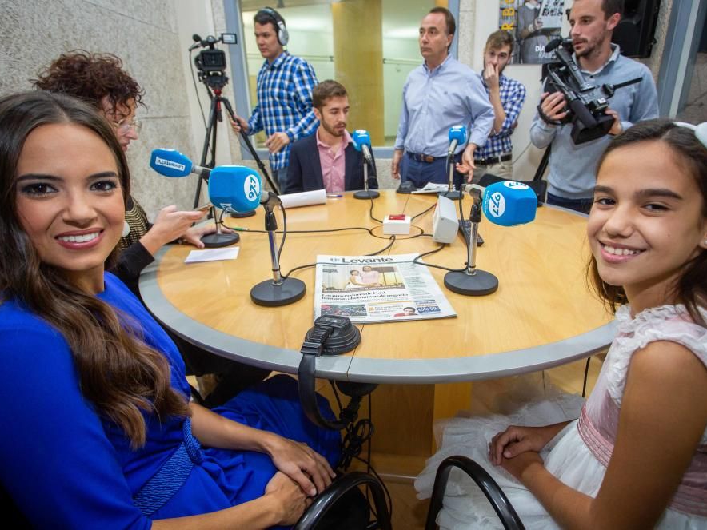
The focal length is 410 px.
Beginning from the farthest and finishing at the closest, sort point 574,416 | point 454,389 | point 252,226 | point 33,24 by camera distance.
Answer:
point 33,24 → point 252,226 → point 454,389 → point 574,416

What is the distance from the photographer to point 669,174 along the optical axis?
23.7 inches

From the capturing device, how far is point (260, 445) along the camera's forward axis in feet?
2.83

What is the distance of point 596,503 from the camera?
2.07 ft

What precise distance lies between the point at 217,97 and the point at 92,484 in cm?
304

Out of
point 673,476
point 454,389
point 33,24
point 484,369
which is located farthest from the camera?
point 33,24

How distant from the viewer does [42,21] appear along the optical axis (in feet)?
7.26

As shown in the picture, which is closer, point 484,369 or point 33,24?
point 484,369

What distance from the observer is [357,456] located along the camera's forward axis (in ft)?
4.51

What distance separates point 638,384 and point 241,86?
3861mm

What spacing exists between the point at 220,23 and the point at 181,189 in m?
1.43

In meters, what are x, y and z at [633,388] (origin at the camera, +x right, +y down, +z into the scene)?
(0.39, 0.17, 0.57)

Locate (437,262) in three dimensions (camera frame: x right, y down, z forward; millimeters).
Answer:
(254, -7, 1252)

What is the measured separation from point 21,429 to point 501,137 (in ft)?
10.5

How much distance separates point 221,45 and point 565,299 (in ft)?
12.1

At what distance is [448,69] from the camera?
8.64 feet

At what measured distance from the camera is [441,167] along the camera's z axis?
105 inches

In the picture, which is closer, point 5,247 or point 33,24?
point 5,247

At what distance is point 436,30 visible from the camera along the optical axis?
99.1 inches

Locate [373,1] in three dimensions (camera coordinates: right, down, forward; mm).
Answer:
(169, -2235, 3515)

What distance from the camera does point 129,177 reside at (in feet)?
2.80

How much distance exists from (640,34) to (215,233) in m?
2.82

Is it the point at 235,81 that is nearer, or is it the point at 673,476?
the point at 673,476
